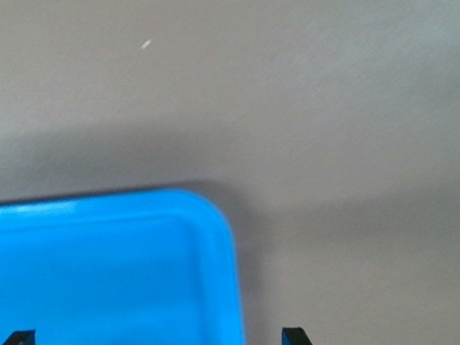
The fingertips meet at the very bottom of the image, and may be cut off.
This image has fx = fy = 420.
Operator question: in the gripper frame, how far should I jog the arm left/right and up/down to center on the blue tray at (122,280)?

Left: 3.2 cm, down: 2.2 cm.

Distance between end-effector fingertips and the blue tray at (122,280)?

About 13.1 cm.

